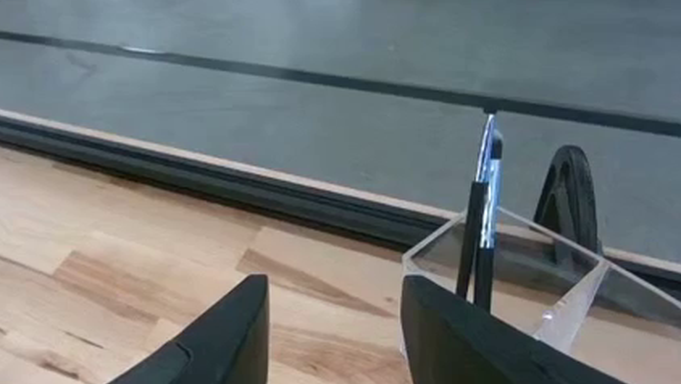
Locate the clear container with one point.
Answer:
(526,289)

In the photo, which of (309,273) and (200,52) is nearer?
(309,273)

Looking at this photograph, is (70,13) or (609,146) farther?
(70,13)

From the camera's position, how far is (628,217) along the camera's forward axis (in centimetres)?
146.0

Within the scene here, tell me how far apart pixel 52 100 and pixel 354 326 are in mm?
2142

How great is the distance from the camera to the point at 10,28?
8.342ft

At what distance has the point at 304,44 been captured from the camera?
2.22 m

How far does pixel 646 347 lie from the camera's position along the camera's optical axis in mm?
278

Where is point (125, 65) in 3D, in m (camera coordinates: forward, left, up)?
(2.193, 0.937, 0.550)

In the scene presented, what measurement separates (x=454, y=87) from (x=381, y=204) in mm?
1677

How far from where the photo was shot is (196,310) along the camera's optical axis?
1.006ft

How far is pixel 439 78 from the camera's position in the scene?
6.496 ft

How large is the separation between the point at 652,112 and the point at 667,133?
0.345ft

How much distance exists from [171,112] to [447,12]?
126.6 cm

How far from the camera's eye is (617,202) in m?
1.50

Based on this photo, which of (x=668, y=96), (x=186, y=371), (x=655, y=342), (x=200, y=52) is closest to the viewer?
(x=186, y=371)

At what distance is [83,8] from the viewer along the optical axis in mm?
2640

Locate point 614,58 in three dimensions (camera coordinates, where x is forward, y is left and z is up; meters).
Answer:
(2.001, -0.976, 0.479)
